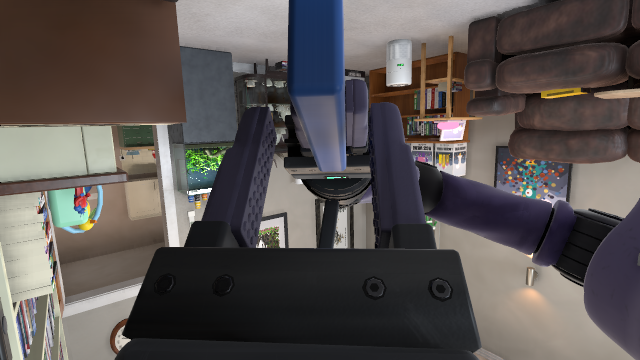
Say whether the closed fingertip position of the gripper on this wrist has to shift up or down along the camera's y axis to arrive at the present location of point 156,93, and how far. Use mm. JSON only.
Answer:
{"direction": "up", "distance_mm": 65}

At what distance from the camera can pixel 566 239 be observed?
0.413m

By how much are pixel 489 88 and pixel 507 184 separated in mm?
1321

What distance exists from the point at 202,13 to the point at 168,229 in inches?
75.35

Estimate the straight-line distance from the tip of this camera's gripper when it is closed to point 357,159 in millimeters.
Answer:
90

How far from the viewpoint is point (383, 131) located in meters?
0.109

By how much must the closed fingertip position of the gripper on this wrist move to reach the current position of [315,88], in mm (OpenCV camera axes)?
(-2, -1, -41)

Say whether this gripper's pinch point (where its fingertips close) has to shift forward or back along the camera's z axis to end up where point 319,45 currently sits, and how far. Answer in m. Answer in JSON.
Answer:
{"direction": "back", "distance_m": 0.040}

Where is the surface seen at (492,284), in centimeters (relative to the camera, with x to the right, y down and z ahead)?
(175.7, 106.5, 327.8)

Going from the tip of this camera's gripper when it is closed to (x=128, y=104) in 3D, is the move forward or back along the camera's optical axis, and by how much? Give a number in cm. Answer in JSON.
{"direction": "forward", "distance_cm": 18.6}

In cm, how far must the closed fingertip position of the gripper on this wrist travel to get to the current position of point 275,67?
336.3

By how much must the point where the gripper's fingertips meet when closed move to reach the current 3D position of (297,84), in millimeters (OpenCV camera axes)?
(-7, -2, -41)

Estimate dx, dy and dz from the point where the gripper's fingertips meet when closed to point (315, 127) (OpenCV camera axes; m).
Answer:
(-0.002, 0.005, -0.016)

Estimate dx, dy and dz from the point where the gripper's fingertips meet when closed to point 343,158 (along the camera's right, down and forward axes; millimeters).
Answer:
(11, 13, 28)

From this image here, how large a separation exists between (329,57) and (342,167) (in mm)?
89

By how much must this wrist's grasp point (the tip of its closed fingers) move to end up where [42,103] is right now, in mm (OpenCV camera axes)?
(-238, -42, 147)

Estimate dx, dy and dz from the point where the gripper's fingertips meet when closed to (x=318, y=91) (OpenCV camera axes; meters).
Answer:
(-0.001, 0.000, -0.041)

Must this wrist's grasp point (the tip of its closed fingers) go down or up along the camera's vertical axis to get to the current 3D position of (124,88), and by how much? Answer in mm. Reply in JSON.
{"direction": "up", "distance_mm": 65}

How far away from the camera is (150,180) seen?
5.547m

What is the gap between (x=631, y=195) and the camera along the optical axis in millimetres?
2383
